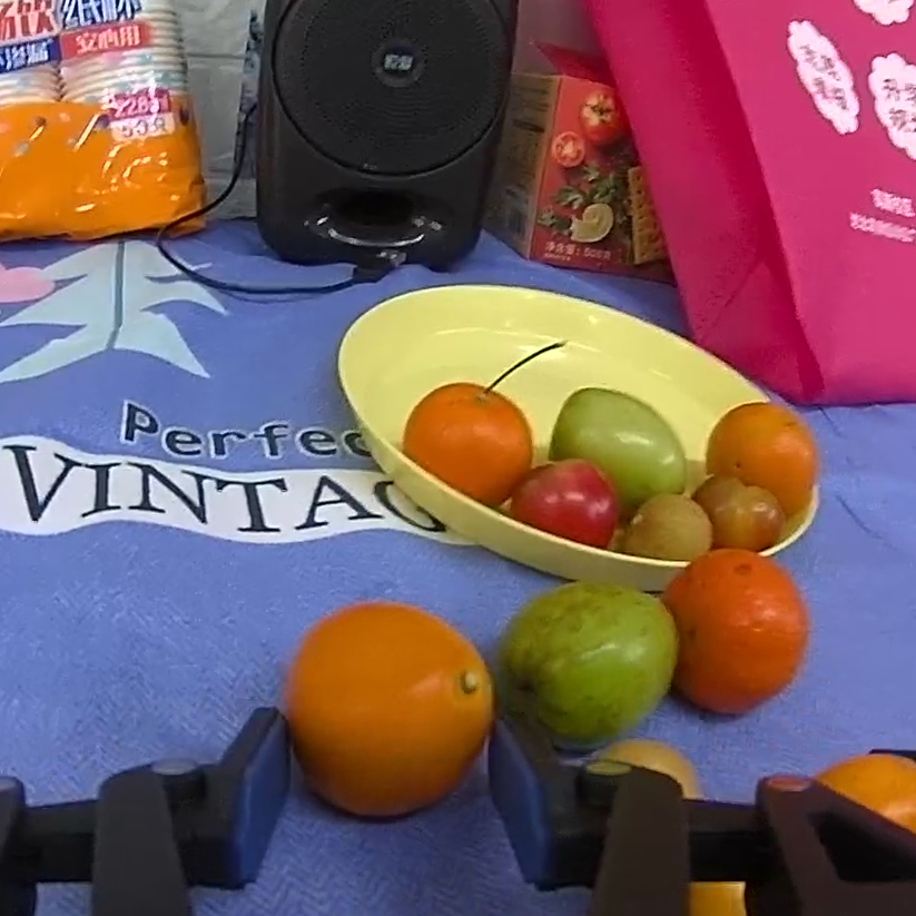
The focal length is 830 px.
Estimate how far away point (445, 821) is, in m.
0.161
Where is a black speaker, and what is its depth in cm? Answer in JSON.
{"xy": [391, 12], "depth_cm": 34.5}
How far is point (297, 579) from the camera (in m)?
0.219
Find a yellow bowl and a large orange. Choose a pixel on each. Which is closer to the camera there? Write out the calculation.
Yellow bowl: at (415, 344), depth: about 33.1 cm
Large orange: at (385, 696), depth: about 13.9 cm
Comparison: 13.9 < 33.1
Closer: large orange
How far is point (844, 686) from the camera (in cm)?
21.2
